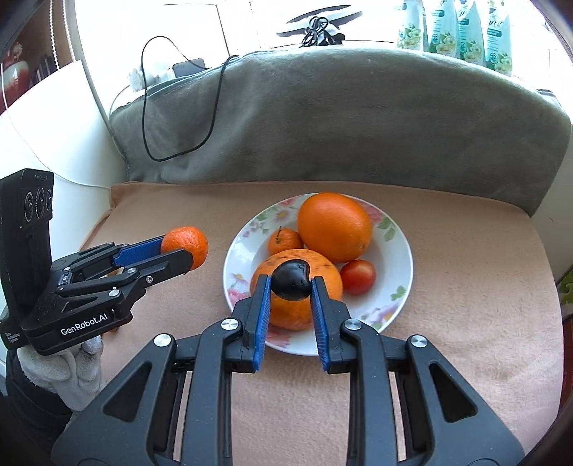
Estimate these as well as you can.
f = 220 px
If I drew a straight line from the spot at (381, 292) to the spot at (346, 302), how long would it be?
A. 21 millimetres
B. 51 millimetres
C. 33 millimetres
C

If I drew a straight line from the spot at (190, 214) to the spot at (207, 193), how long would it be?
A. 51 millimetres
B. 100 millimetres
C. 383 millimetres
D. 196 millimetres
A

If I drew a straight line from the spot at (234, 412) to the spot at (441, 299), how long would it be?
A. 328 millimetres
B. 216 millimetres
B

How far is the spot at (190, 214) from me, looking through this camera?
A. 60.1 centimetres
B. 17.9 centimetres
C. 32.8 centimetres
C

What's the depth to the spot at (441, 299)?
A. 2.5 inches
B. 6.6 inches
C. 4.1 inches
B

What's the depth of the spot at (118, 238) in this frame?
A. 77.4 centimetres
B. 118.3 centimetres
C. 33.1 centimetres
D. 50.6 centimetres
C

